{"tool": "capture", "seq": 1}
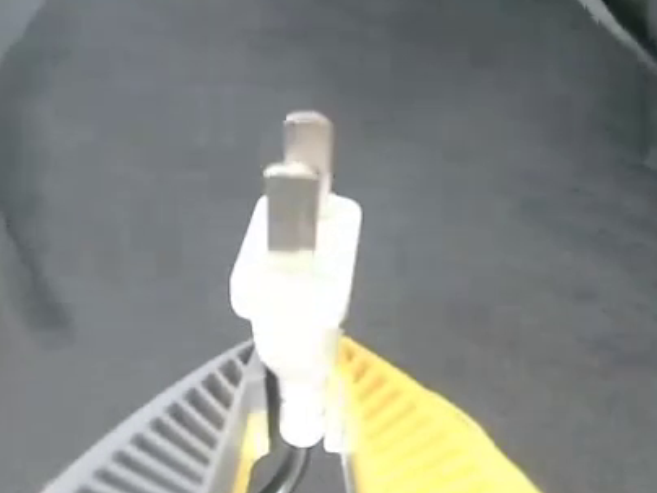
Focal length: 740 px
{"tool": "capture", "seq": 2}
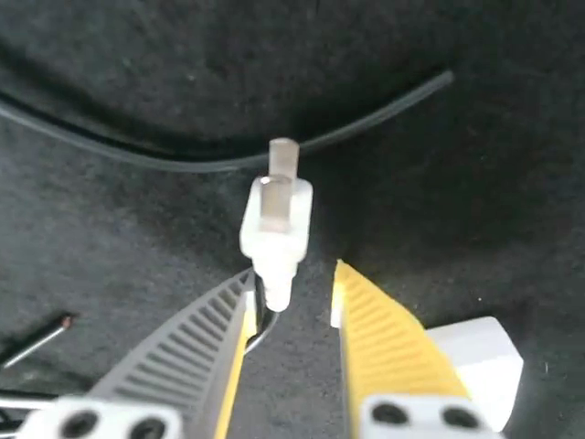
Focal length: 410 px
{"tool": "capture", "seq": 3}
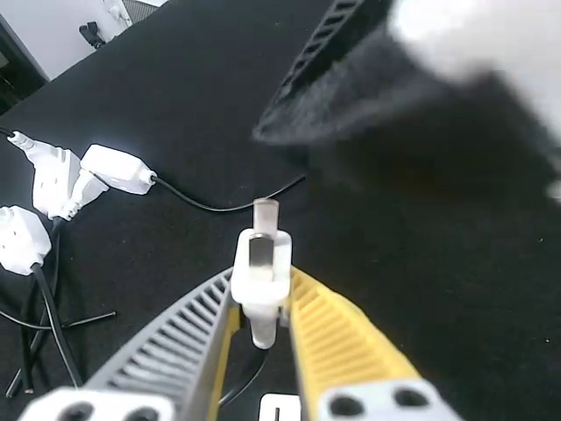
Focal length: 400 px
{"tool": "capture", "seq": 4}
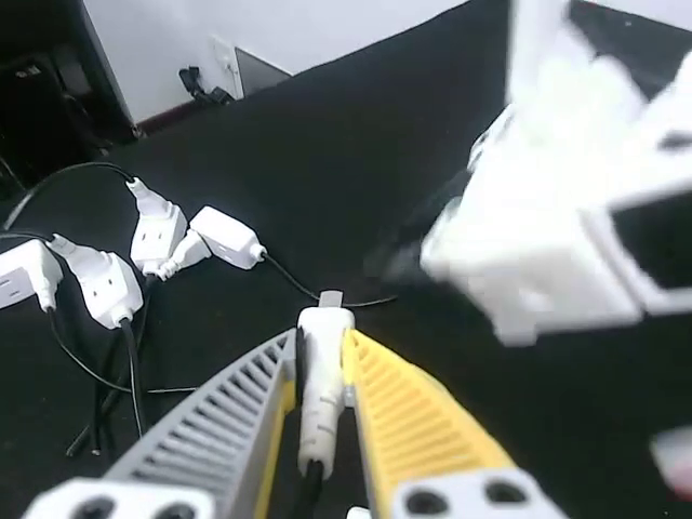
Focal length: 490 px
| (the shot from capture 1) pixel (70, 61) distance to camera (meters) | 0.211 |
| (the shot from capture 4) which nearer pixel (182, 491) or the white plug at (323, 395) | pixel (182, 491) |
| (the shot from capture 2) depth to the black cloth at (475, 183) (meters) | 0.112 |
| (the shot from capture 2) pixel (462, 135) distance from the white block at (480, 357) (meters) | 0.073 |
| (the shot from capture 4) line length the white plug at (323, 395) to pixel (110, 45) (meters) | 1.661 |
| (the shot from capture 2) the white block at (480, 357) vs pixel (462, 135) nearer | pixel (462, 135) |
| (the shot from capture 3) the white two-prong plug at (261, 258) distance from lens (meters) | 0.114 |
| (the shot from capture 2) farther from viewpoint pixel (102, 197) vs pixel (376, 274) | pixel (376, 274) |
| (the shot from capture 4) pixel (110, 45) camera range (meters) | 1.493 |
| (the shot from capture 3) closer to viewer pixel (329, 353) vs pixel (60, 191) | pixel (329, 353) |
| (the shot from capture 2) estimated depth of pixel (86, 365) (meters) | 0.136 |
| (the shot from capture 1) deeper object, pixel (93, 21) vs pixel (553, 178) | pixel (93, 21) |
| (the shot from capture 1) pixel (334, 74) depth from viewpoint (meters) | 0.183 |
